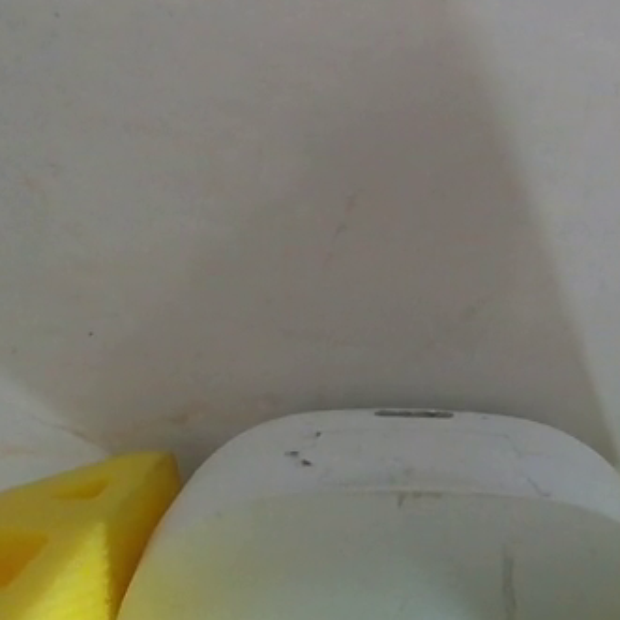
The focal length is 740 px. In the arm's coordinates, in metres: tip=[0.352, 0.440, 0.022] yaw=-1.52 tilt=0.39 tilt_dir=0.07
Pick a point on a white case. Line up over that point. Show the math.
White case: pixel (405, 549)
Going straight down, the gripper lands at: (411, 493)
Gap right in the image ≈ -0.001 m
Gap up in the image ≈ 0.002 m
Image right, in the arm's axes = (cos(yaw), sin(yaw)) = (cos(-1.52), sin(-1.52)) = (0.051, -0.999)
Image up, in the arm's axes = (-sin(yaw), cos(yaw)) = (0.999, 0.051)
Move = gap right * image right + gap up * image up = -0.001 * (0.051, -0.999) + 0.002 * (0.999, 0.051) = (0.002, 0.001) m
New position = tip + move = (0.352, 0.440) + (0.002, 0.001) = (0.354, 0.441) m
Length of the move = sqrt(0.002^2 + 0.001^2) = 0.002 m
Lined up before the move (within 0.02 m)? 0.002 < 0.02, so yes
